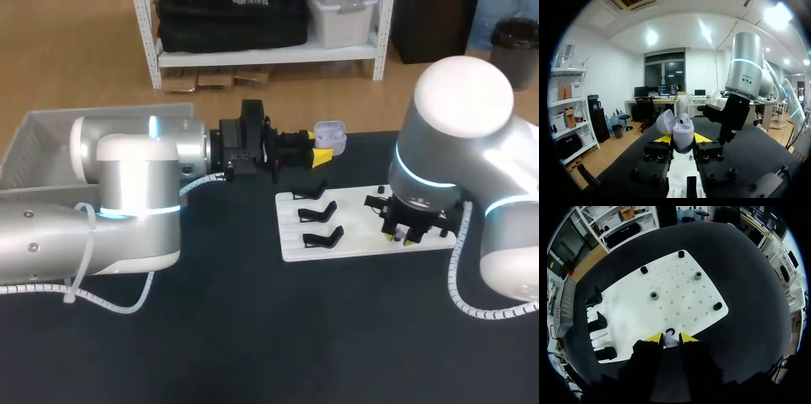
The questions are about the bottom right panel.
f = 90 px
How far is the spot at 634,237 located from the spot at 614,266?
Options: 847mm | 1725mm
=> 1725mm
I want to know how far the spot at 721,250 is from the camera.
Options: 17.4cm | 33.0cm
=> 17.4cm
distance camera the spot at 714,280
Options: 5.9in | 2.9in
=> 5.9in
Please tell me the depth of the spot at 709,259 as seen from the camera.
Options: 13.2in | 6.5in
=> 6.5in
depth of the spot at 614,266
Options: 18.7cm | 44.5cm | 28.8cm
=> 18.7cm
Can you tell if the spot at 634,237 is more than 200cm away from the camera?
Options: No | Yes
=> No
